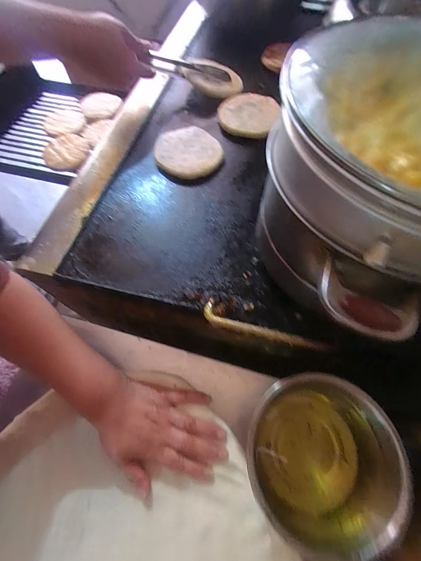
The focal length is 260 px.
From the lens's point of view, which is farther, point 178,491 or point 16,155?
point 16,155

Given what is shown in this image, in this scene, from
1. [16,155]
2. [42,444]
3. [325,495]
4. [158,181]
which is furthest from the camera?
[16,155]

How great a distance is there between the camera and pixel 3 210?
1646 millimetres

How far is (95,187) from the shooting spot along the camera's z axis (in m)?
0.423

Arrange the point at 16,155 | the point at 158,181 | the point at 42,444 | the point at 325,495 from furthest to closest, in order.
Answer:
the point at 16,155 → the point at 158,181 → the point at 42,444 → the point at 325,495

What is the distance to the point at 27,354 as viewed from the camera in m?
0.292

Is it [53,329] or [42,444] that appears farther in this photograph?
[42,444]

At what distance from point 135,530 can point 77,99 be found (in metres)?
1.047

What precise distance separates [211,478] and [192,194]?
401 mm

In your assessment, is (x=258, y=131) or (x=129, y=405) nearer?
(x=129, y=405)

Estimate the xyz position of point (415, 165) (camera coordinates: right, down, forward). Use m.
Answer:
(0.131, -0.074, 0.163)

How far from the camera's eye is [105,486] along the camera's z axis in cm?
32.2

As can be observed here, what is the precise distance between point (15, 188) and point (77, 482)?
1939 millimetres

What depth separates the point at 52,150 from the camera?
25.74 inches

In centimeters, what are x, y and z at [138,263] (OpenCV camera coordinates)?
(-10.2, -2.4, 35.9)

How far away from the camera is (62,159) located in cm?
64.4

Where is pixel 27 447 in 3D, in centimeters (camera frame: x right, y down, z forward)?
(-24.0, 22.0, 33.6)

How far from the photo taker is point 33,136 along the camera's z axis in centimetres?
72.7

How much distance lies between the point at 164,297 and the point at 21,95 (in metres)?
0.923

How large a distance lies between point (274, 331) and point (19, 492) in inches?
14.42

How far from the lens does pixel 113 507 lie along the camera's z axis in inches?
12.40

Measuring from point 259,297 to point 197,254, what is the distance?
0.347 ft

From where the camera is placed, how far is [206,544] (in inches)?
11.90
